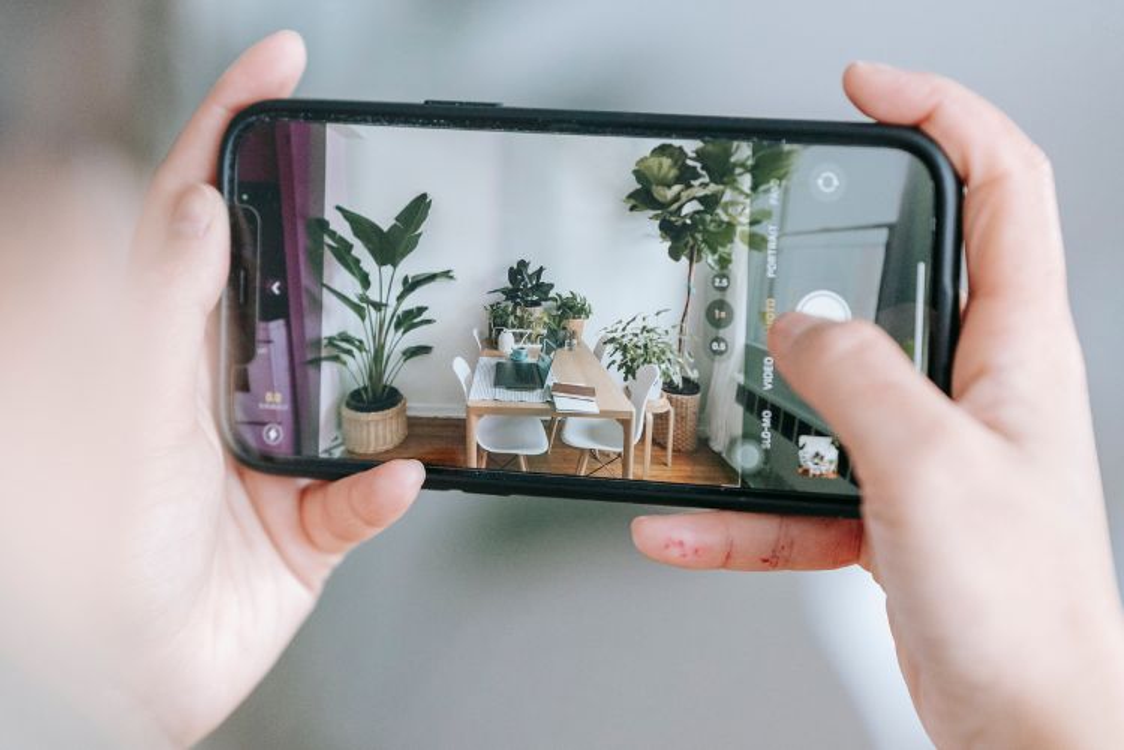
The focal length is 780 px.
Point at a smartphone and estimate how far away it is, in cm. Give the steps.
Position in the image: (568, 293)
Endpoints: (227, 299), (958, 287)
Apparent size = √((958 − 227)² + (299 − 287)²) = 731 px
Physical size ≈ 15.2 cm
Distance = focal length × physical size ÷ apparent size = 780 × 15.2 ÷ 731 = 16.2 cm
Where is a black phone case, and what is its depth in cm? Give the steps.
Position in the image: (639, 129)
Endpoints: (225, 297), (956, 279)
Apparent size = √((956 − 225)² + (297 − 279)²) = 731 px
Physical size ≈ 14.6 cm
Distance = focal length × physical size ÷ apparent size = 780 × 14.6 ÷ 731 = 15.6 cm
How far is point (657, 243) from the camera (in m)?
0.159
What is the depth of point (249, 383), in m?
0.168
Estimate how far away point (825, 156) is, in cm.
15.5
